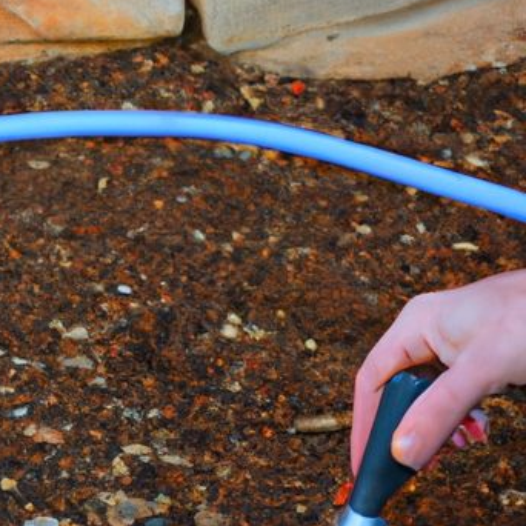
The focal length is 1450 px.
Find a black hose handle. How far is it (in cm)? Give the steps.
Pixel: (380, 448)
Opposite edges: (366, 516), (408, 372)
Size in the image = √((408 - 366)² + (516 - 372)²) = 150 px
True size ≈ 7.2 cm
Distance = focal length · true size / size in the image = 1450 · 7.2 / 150 = 69.6 cm
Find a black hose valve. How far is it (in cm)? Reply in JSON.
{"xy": [366, 503], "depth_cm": 71.7}
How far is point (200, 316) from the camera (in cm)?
103.1
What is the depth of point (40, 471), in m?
0.914
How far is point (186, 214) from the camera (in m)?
1.124
